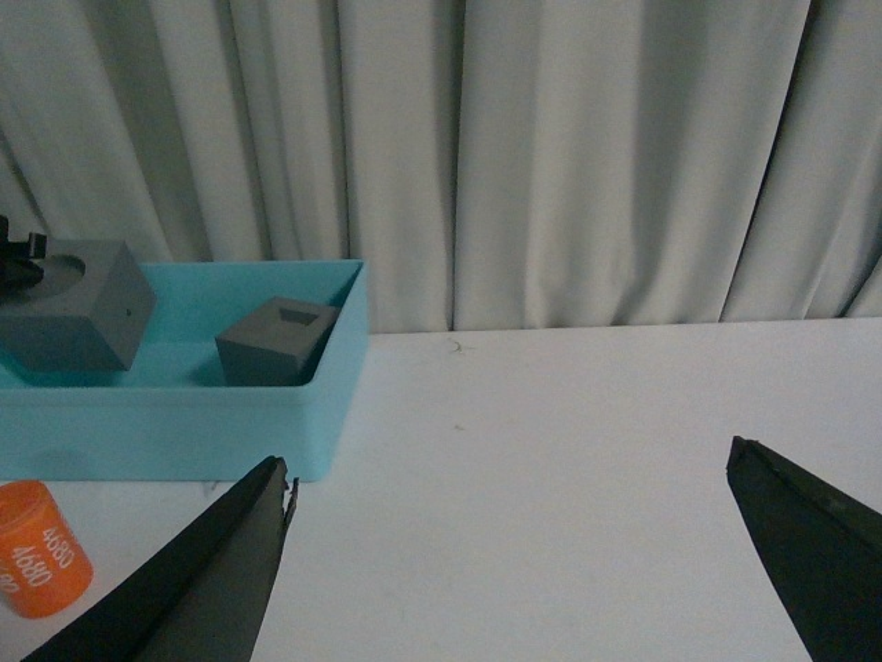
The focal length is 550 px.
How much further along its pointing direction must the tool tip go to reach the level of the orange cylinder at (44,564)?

152 mm

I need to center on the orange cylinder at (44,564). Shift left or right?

left

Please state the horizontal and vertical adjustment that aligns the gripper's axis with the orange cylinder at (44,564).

left: 263 mm / down: 231 mm

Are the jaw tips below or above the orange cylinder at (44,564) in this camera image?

above

